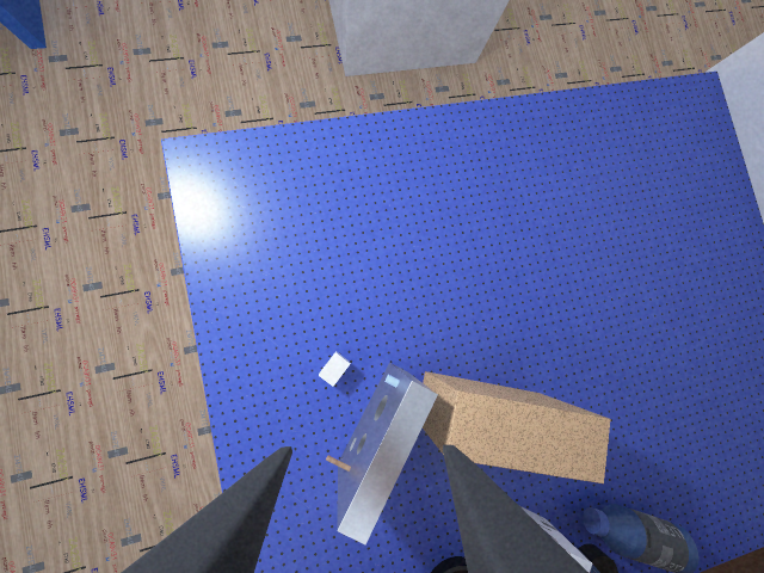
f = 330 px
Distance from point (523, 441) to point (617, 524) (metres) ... 0.241 metres
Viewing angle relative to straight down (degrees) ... 10 degrees
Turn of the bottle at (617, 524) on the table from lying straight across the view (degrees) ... 20 degrees
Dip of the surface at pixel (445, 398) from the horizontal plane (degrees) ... 90 degrees
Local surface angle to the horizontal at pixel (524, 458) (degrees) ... 0 degrees
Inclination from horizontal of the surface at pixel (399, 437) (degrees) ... 0 degrees
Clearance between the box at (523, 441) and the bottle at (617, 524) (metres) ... 0.106 metres
